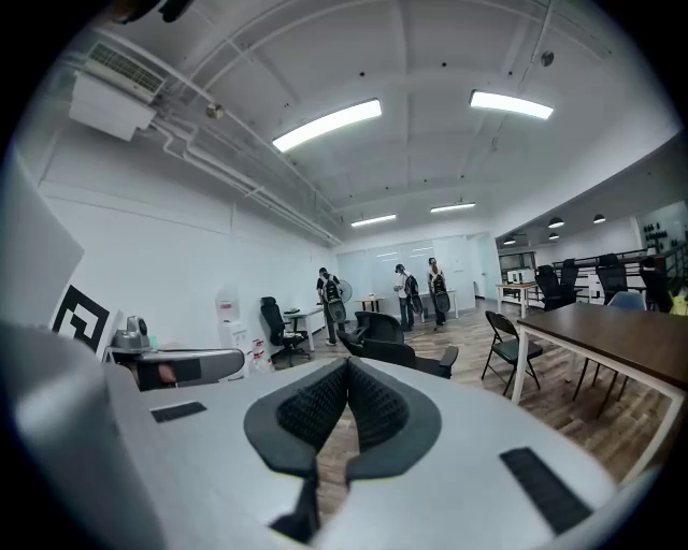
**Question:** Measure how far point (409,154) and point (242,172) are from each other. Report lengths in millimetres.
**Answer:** 3814

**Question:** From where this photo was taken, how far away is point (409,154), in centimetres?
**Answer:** 337.1

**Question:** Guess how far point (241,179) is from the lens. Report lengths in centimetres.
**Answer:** 207.3

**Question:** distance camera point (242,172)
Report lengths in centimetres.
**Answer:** 255.6

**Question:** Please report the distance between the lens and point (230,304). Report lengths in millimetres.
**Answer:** 2079

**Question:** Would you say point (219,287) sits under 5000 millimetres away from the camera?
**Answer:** yes

